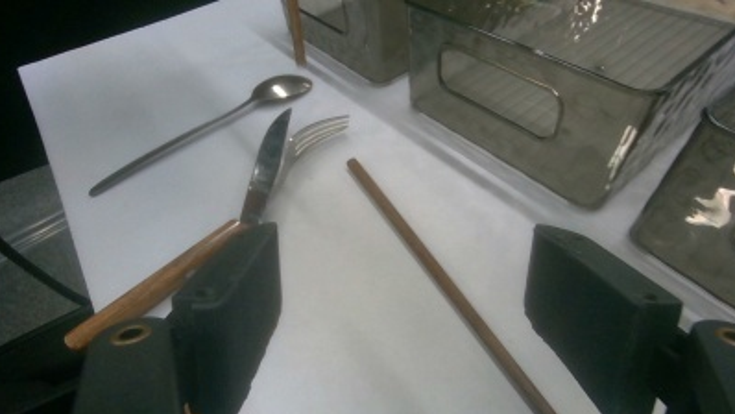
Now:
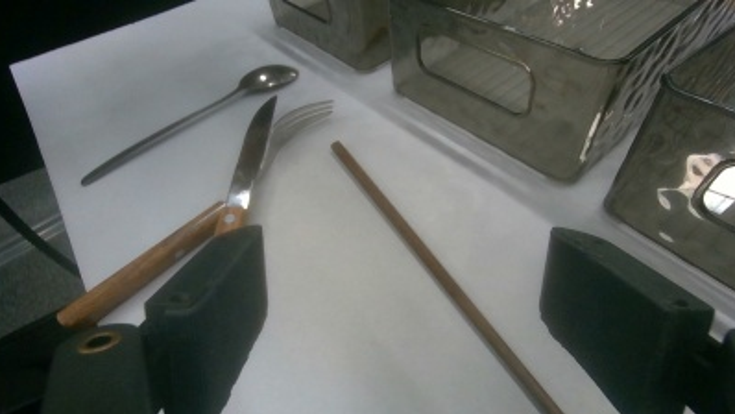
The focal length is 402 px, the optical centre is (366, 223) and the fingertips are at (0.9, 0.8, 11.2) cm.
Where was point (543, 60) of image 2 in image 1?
[573, 86]
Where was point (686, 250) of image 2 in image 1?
[717, 286]
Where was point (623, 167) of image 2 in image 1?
[653, 197]
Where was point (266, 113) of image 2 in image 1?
[281, 126]
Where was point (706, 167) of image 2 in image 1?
out of view
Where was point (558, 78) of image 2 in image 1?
[588, 105]
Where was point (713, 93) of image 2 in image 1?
out of view
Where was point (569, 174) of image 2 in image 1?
[593, 200]
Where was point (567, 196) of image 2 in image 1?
[591, 223]
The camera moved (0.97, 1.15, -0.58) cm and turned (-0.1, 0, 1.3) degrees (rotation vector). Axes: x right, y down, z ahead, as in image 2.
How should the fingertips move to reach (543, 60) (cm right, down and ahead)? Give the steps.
Same point in image 1: (573, 86)
Lens distortion: small
With the camera's turn undone = (573, 86) rotated by (0.1, 0, -1.3) degrees = (570, 81)
Disparity in x = 570 - 543 = 27 px
Pixels from centre = 570 - 366 = 204 px
Depth = (focal length * move right - pixels from centre * move ahead) / disparity = (402 * 0.97 - 204 * (-0.58)) / 27 = (389.94 - (-118.32)) / 27 = 508.26 / 27 = 18.8 cm
Right of the camera = (x - centre x) * depth / focal length = (543 - 366) * 18.8 / 402 = 8.3 cm
Down from the camera = (y - centre y) * depth / focal length = (60 - 223) * 18.8 / 402 = -7.6 cm
From the fingertips = (right, down, depth) - fingertips = (8.3, -7.6, 18.8) - (0.9, 0.8, 11.2) = (7.4, -8.4, 7.6) cm
Would the fingertips close on that exact spot? no
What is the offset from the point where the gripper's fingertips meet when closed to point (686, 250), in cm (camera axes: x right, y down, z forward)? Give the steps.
Same point in image 1: (717, 286)
Lens distortion: small
With the camera's turn undone = (717, 286) rotated by (0.1, 0, -1.3) degrees = (718, 277)
Disparity in x = 718 - 686 = 32 px
Pixels from centre = 718 - 366 = 352 px
Depth = (focal length * move right - pixels from centre * move ahead) / disparity = (402 * 0.97 - 352 * (-0.58)) / 32 = (389.94 - (-204.16)) / 32 = 594.1 / 32 = 18.6 cm
Right of the camera: about 15.0 cm
Down from the camera: about 1.3 cm
From the fingertips = (right, down, depth) - fingertips = (15.0, 1.3, 18.6) - (0.9, 0.8, 11.2) = (14.1, 0.5, 7.4) cm
Would the fingertips close on that exact spot? no
